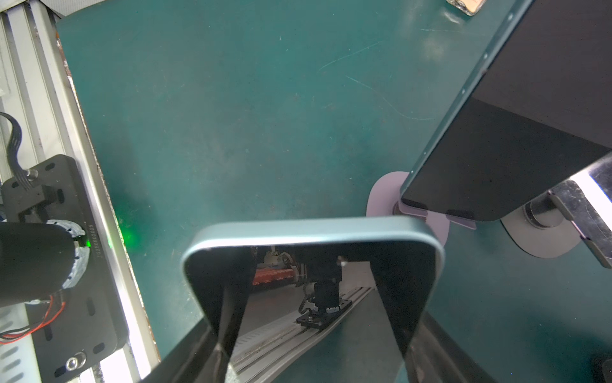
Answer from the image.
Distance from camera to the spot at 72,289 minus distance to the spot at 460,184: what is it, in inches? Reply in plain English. Relative to the spot at 460,184, the spot at 72,289 is further back by 2.7 inches.
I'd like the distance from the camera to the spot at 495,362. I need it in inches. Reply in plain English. Measured from the camera, the spot at 495,362 is 7.5 inches away.
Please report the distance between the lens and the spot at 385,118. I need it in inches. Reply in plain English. The range from the camera to the spot at 385,118 is 9.5 inches.
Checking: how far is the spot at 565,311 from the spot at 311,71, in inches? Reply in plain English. The distance separating the spot at 565,311 and the spot at 311,71 is roughly 13.4 inches.
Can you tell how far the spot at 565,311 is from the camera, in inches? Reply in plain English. Judging by eye, the spot at 565,311 is 7.8 inches from the camera.
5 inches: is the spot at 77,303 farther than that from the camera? yes
